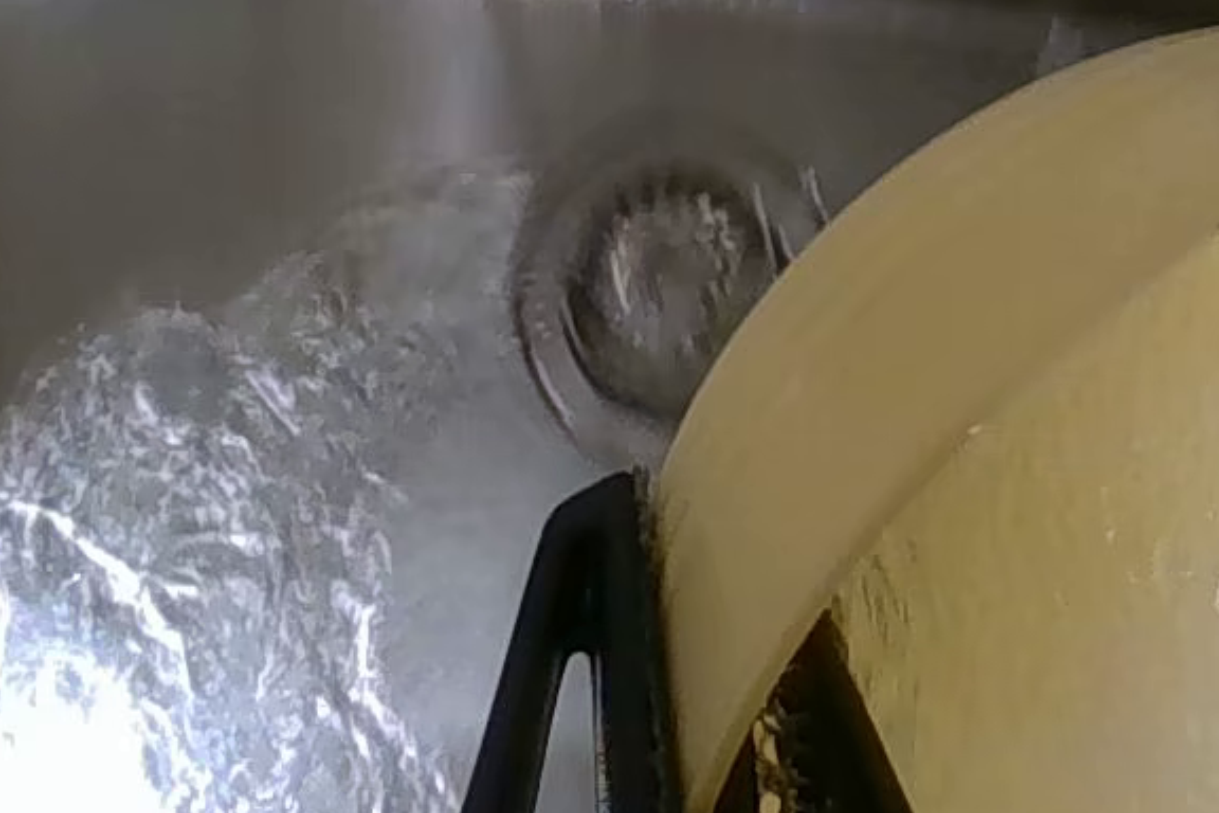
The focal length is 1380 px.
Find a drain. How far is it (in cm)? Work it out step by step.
Pixel: (674, 219)
Edges: (546, 400), (727, 134)
Span in pixels = sqrt((727 - 546)^2 + (400 - 134)^2) = 322 px
Real span: about 11.0 cm
Depth = focal length * real span / span in pixels = 1380 * 11.0 / 322 = 47.1 cm
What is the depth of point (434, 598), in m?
0.46
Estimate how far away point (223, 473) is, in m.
0.44
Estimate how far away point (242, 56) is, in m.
0.43
